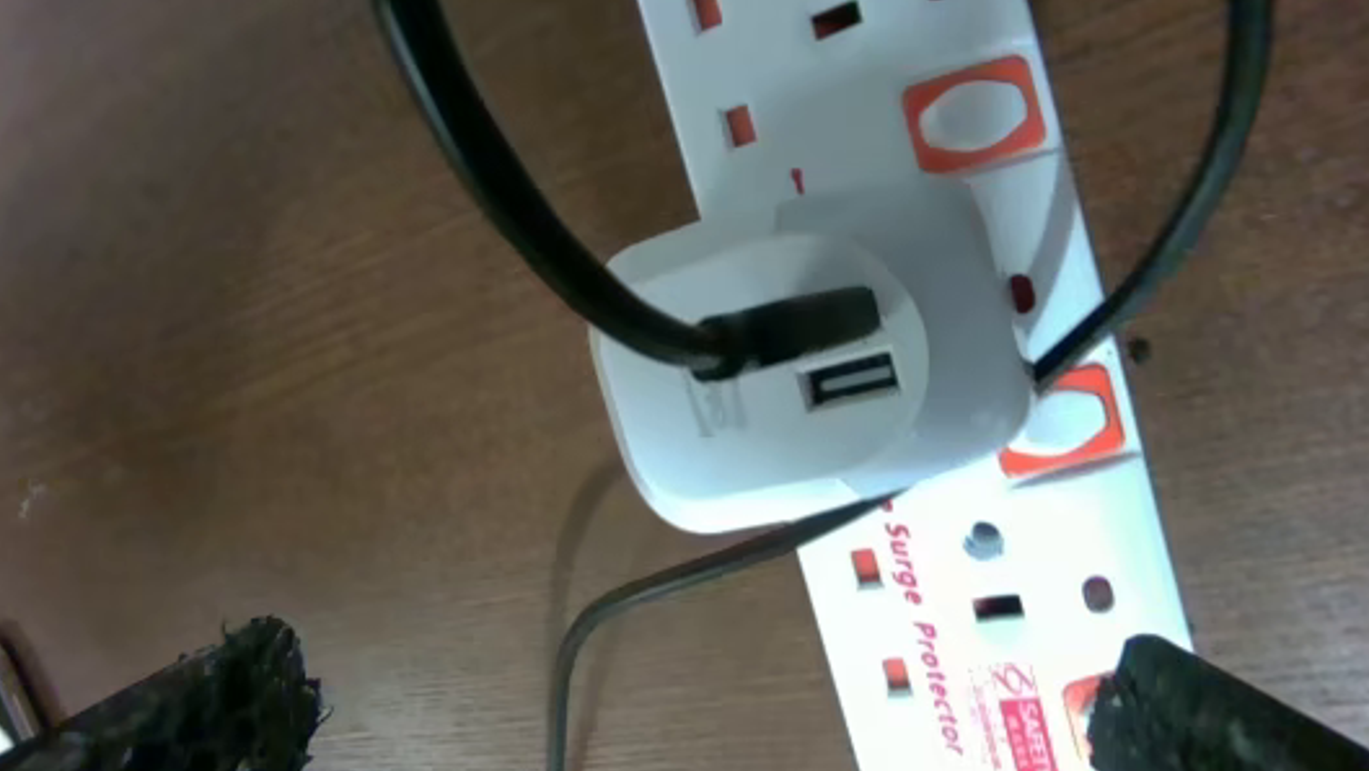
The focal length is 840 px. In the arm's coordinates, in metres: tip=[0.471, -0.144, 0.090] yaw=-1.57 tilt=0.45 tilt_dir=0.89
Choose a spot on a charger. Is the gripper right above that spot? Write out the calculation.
Charger: pixel (788, 441)
Spot straight below the gripper: (844, 498)
Offset right in the picture ≈ -0.002 m
Offset up in the picture ≈ 0.019 m
Picture right, in the arm's axes = (cos(yaw), sin(yaw)) = (cos(-1.57), sin(-1.57)) = (0.001, -1.000)
Picture up, in the arm's axes = (-sin(yaw), cos(yaw)) = (1.000, 0.001)
Move = offset right × picture right + offset up × picture up = -0.002 × (0.001, -1.000) + 0.019 × (1.000, 0.001) = (0.019, 0.002) m
Target = tip + move = (0.471, -0.144) + (0.019, 0.002) = (0.490, -0.142) m
Distance to move = √(0.019² + 0.002²) = 0.019 m
Lined up (within 0.02 m)? 0.019 < 0.02, so yes
